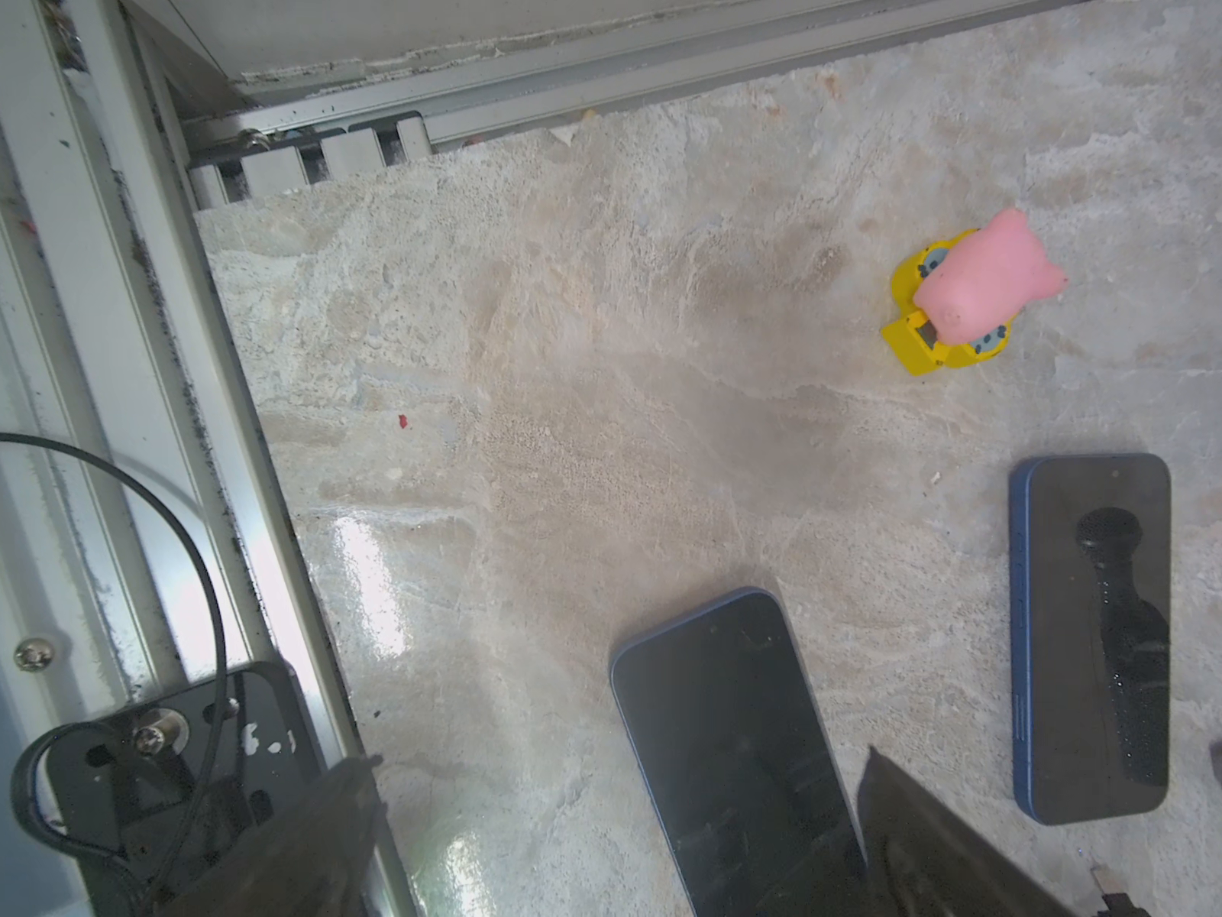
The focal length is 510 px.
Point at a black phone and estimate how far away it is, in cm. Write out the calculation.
Position in the image: (709, 682)
Endpoints: (653, 802), (827, 743)
Apparent size = √((827 - 653)² + (802 - 743)²) = 184 px
Actual size ≈ 6.9 cm
Distance from the camera = focal length × actual size / apparent size = 510 × 6.9 / 184 = 19.1 cm
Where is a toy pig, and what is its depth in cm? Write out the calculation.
Position in the image: (999, 272)
Endpoints: (958, 242), (1009, 318)
Apparent size = √((1009 - 958)² + (318 - 242)²) = 92 px
Actual size ≈ 3.1 cm
Distance from the camera = focal length × actual size / apparent size = 510 × 3.1 / 92 = 17.2 cm
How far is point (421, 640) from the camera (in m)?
0.184
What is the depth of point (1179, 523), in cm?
22.8
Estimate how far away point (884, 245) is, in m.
0.211
